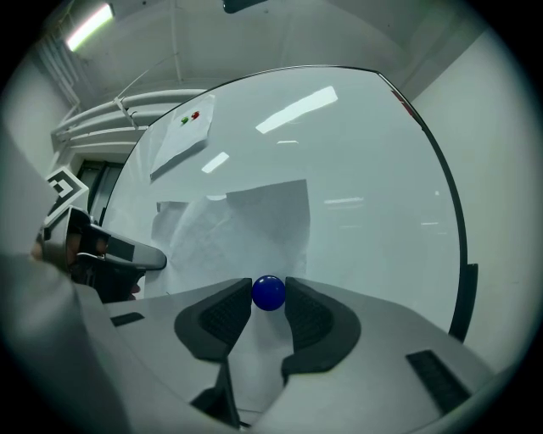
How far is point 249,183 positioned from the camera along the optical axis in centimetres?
17.0

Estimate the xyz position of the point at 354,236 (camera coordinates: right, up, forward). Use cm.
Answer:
(8.6, -2.2, 12.0)

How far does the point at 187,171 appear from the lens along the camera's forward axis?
217 mm

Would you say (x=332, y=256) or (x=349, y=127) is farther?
(x=349, y=127)

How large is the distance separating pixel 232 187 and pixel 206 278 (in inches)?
4.87

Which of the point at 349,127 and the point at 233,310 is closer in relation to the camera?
the point at 233,310

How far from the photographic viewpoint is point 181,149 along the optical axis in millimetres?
236

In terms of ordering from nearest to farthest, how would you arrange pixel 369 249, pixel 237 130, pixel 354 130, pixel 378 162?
1. pixel 369 249
2. pixel 378 162
3. pixel 354 130
4. pixel 237 130

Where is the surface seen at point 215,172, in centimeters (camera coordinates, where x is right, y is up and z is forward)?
(-9.1, 6.9, 19.3)

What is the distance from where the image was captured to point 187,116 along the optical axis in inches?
12.10

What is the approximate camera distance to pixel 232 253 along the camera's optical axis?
136mm

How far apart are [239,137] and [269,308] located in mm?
252

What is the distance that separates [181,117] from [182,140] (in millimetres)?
210

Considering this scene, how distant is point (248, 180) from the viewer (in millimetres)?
171

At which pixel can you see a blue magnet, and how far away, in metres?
[269, 292], 0.097 metres

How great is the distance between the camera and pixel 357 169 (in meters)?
0.14

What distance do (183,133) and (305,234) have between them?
396 millimetres

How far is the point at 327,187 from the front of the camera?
142 millimetres
